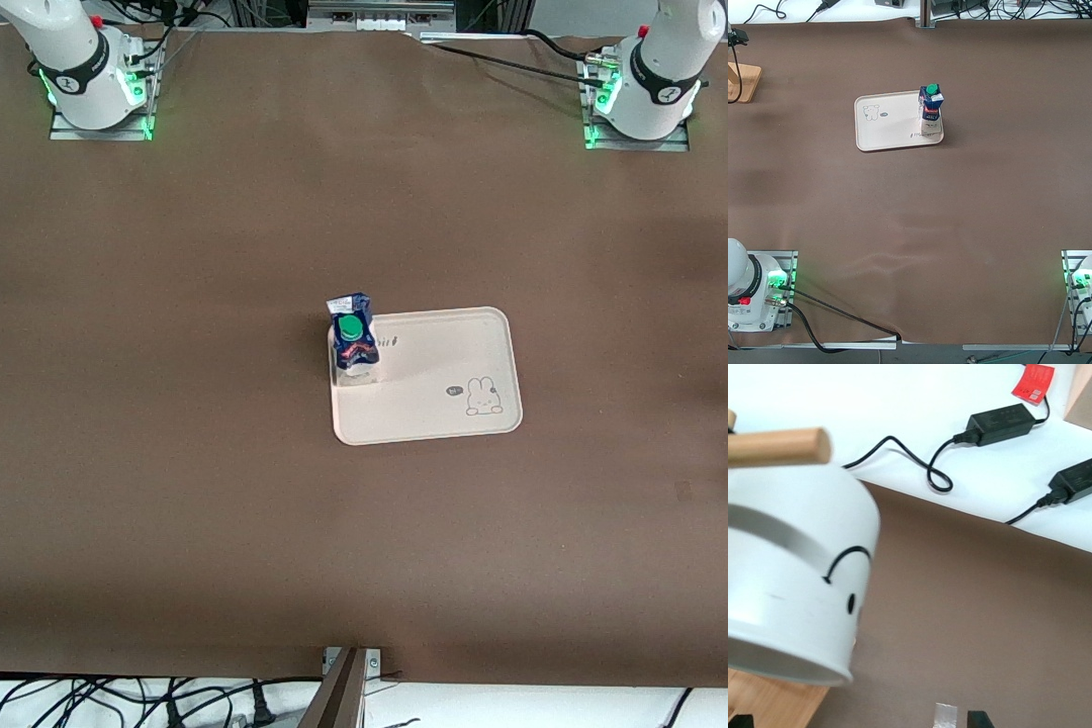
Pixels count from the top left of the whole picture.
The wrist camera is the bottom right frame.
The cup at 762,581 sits 8cm from the gripper's fingertips.
